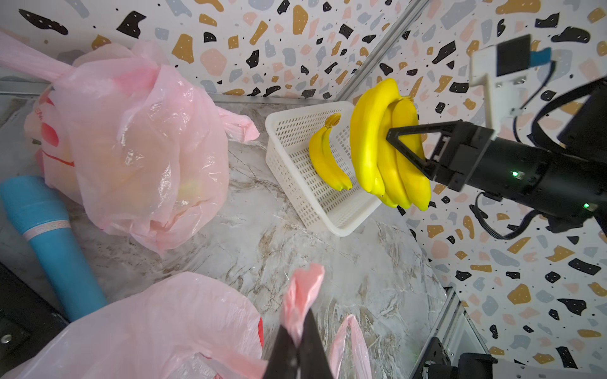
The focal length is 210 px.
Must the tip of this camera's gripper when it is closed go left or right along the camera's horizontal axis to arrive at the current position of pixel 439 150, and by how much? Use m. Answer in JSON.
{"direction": "right", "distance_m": 0.163}

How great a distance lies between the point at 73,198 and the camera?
0.844ft

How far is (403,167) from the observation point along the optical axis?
0.28m

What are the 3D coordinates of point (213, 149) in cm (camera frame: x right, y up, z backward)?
(-11.0, 5.7, -26.9)

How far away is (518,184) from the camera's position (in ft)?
0.71

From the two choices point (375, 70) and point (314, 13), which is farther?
point (375, 70)

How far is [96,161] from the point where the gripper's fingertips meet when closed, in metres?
0.23

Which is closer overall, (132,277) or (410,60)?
(132,277)

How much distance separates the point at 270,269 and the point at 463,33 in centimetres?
72.2

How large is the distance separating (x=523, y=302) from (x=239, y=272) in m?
0.76

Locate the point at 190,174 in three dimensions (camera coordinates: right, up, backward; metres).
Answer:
(-0.130, 0.025, -0.252)

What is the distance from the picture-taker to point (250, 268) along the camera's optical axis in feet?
1.23

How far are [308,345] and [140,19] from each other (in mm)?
468

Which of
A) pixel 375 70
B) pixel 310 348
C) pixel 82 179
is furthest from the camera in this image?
pixel 375 70

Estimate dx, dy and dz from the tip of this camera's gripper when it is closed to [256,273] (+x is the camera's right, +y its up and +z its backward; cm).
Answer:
(-7.7, -7.8, -28.3)

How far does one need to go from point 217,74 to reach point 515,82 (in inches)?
19.78

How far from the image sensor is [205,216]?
29.0 centimetres

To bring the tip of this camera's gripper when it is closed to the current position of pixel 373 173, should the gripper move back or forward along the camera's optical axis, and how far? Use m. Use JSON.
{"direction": "forward", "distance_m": 0.191}

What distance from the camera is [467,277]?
0.66 meters

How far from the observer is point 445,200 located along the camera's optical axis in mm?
659

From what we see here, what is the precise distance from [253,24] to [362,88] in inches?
18.25

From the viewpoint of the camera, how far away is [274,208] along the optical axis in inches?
17.88

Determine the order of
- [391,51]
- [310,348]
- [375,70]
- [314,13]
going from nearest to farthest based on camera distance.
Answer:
[310,348], [314,13], [391,51], [375,70]

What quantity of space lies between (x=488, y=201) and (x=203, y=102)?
0.73m

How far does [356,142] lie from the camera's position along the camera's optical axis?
0.29 meters

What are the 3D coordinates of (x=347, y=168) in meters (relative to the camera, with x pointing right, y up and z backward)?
(0.143, 0.080, -0.639)

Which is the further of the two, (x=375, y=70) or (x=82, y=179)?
(x=375, y=70)
